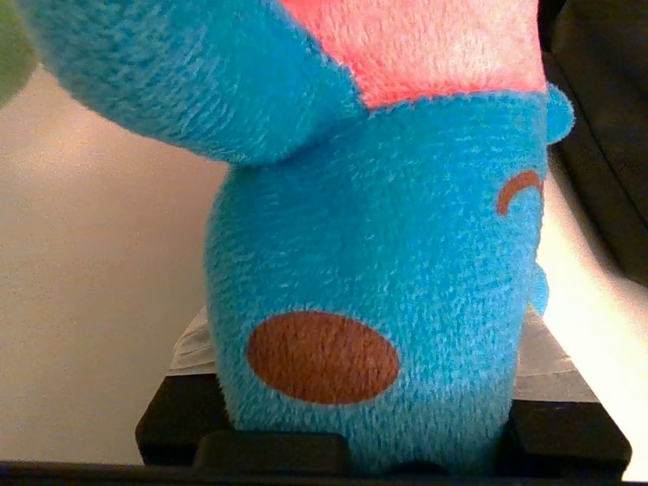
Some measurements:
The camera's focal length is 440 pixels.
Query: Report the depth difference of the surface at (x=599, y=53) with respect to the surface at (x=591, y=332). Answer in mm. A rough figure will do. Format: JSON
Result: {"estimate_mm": 57}
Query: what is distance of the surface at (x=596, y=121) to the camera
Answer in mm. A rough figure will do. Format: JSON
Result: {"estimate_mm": 304}
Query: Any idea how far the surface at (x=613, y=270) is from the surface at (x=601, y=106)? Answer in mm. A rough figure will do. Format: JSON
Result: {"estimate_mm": 113}
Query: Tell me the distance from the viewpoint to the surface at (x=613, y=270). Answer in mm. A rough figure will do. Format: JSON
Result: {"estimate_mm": 294}
